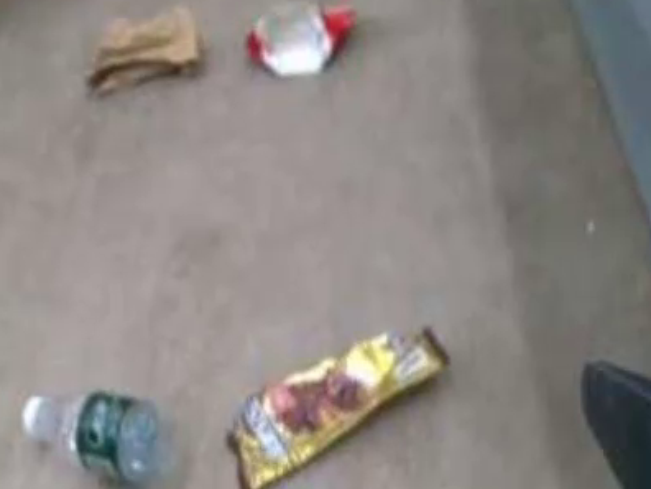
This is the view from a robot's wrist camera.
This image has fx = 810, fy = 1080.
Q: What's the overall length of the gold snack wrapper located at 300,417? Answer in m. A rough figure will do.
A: My estimate is 0.20 meters.
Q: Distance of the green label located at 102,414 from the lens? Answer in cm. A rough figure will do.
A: The green label located at 102,414 sits about 73 centimeters away.
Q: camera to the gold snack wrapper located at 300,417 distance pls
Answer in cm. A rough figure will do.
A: 74 centimeters or so.
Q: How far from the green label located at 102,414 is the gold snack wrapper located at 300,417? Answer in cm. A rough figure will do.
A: 18 centimeters
